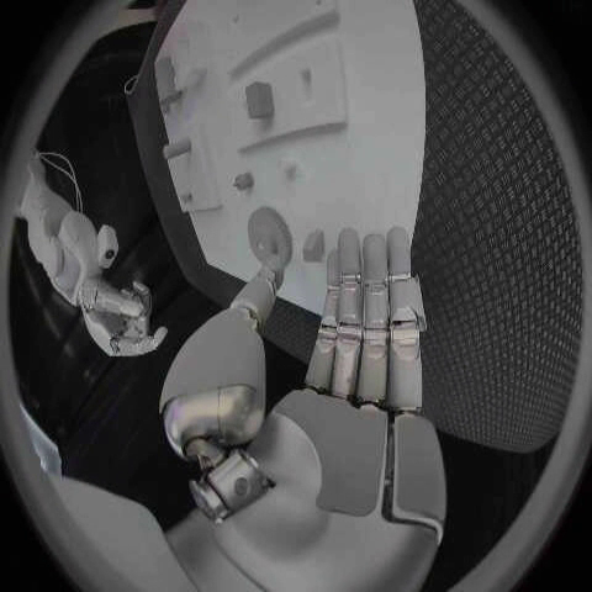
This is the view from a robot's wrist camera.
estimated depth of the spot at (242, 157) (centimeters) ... 15.3
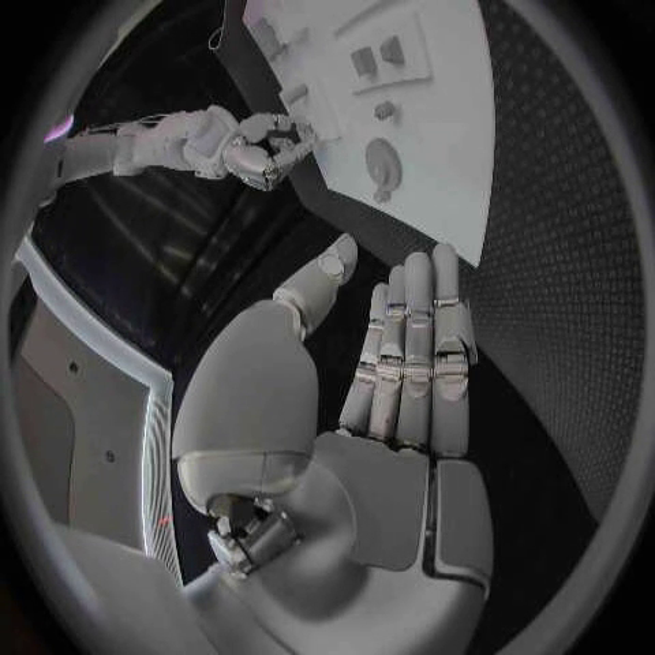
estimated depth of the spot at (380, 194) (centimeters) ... 24.7
